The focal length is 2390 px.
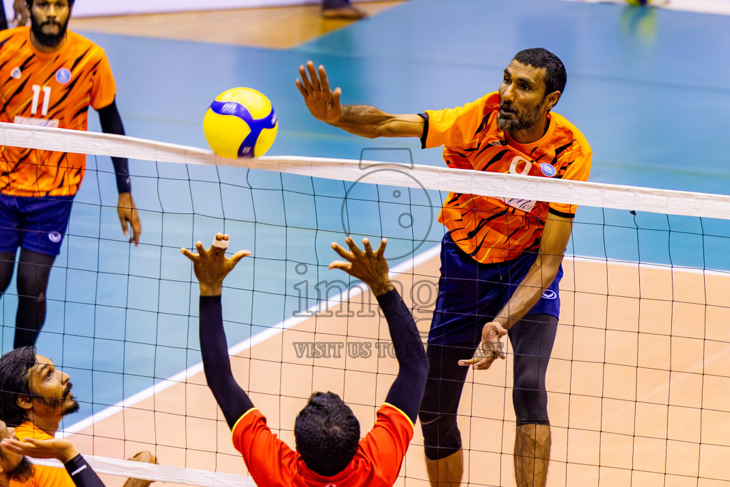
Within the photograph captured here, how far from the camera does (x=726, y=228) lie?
19.7 meters

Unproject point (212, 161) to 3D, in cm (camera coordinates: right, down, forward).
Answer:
(-64, -34, 1003)

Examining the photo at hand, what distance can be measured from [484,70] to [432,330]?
53.0 feet

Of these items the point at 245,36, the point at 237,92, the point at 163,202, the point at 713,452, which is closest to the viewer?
the point at 237,92

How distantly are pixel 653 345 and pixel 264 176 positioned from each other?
21.3ft

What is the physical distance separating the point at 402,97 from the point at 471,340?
46.7 ft

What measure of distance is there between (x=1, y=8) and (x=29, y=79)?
24.3 feet

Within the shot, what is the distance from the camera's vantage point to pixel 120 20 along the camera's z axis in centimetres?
3122

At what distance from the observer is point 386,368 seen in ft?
51.2

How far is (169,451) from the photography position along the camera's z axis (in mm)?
13497

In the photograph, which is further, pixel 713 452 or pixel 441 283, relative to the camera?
pixel 713 452

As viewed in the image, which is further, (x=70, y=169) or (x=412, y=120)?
(x=70, y=169)

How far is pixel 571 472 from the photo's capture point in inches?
519

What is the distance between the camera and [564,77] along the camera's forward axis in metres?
10.8

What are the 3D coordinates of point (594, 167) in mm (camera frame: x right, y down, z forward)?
(2127, -701, 22179)

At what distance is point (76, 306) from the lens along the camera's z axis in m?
17.0

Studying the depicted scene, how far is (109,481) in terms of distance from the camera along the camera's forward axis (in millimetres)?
13227

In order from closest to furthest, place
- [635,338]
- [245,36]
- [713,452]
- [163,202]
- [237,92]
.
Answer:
[237,92] < [713,452] < [635,338] < [163,202] < [245,36]

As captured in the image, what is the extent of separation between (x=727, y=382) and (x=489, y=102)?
178 inches

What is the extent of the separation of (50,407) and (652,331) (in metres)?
7.78

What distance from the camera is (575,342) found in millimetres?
16213

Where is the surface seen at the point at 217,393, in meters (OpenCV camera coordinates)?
(-0.54, 0.55, 8.70)

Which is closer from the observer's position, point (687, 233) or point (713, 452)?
point (713, 452)
